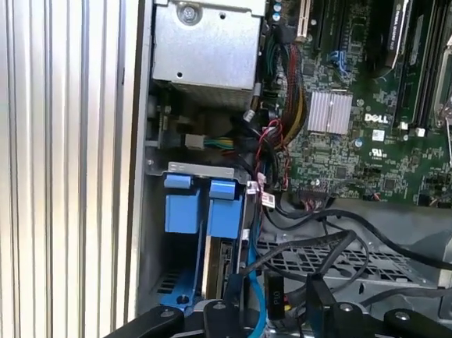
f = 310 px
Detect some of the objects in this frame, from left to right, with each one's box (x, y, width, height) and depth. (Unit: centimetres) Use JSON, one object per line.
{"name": "black cable", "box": [257, 255, 50, 28], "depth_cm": 27.4}
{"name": "black cable", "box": [276, 194, 38, 26], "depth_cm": 35.1}
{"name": "silver metal heatsink", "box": [308, 91, 45, 44], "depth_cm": 33.1}
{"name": "black cable", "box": [330, 236, 40, 58], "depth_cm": 37.1}
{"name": "black RAM slot", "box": [394, 0, 28, 124], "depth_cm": 33.0}
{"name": "black RAM slot", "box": [415, 0, 34, 129], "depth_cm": 32.2}

